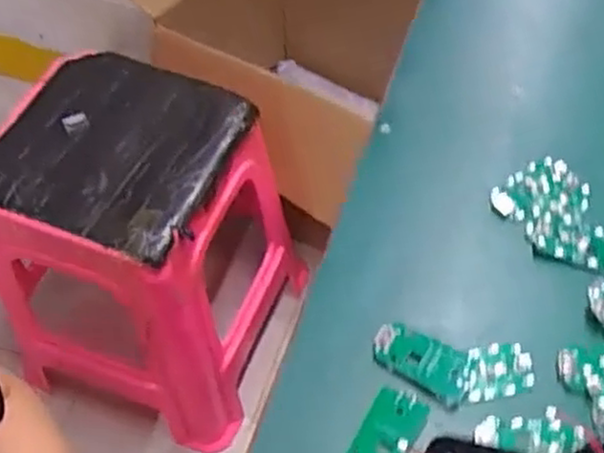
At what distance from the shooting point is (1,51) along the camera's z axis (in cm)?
171.0

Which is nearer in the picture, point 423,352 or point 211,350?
point 423,352

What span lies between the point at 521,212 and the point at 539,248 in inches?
1.22

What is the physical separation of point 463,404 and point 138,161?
21.91 inches

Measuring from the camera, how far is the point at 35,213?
87.2cm

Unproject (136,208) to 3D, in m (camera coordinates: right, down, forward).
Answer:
(-0.193, -0.021, 0.862)

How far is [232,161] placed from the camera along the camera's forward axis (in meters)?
0.940

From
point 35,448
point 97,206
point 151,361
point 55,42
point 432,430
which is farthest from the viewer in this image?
point 55,42

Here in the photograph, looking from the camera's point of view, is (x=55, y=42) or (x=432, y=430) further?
(x=55, y=42)

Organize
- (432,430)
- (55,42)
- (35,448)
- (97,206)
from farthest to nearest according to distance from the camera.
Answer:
(55,42) > (97,206) > (432,430) > (35,448)

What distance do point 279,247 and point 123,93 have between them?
364mm

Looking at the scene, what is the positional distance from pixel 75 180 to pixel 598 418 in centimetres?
65.7

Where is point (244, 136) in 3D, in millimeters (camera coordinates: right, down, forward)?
(-75, -116, 961)

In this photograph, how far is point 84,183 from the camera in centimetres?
88.2

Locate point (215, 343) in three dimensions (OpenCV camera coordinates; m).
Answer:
(-0.129, 0.174, 1.096)

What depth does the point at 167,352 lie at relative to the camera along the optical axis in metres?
1.042

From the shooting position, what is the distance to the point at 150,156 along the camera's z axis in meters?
0.891

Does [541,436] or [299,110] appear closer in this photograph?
[541,436]

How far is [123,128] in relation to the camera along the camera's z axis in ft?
3.131

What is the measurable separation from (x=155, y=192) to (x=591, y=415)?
0.567 meters

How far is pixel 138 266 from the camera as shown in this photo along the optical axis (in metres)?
0.854

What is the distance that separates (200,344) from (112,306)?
18.92 inches

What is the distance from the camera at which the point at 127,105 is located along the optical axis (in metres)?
0.969
